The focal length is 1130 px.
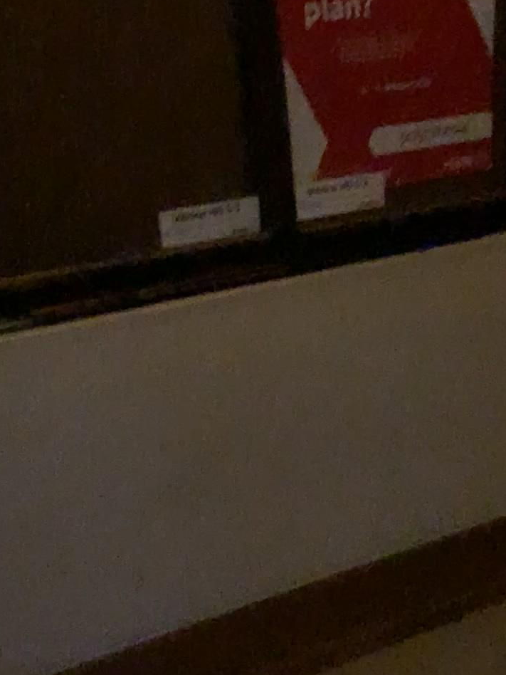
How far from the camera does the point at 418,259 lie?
105 inches

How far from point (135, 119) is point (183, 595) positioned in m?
1.05

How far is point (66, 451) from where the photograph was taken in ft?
7.60

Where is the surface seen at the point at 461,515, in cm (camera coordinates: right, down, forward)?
(54, 46, 290)

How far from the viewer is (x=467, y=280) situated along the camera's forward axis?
9.02 feet

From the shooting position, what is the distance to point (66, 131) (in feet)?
7.54

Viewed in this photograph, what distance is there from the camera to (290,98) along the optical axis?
251cm

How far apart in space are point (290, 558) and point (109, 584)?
0.46 meters

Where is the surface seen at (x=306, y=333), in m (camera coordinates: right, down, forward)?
(0.12, -0.01, 2.55)

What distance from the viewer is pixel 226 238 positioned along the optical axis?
2448 millimetres

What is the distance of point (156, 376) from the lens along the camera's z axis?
239cm

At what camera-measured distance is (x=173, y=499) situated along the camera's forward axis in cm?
247

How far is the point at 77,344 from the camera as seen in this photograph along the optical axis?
2282 mm

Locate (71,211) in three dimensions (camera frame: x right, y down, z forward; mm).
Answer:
(-373, -260, 2341)
